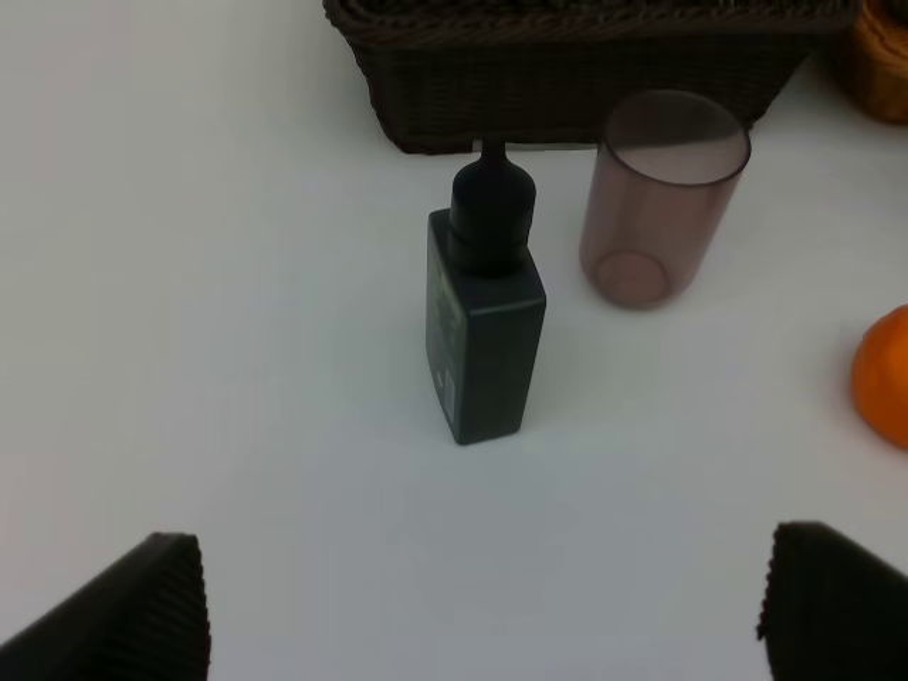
> Output the position of the pump bottle relative to the camera: x, y, z in centimeters, axes x right, y down, z forward.
(0.8, -1.0, 33.5)
> in camera coordinates (x right, y down, z forward), what is the position of the cup? use centimeters.
(9.0, -6.6, 39.0)
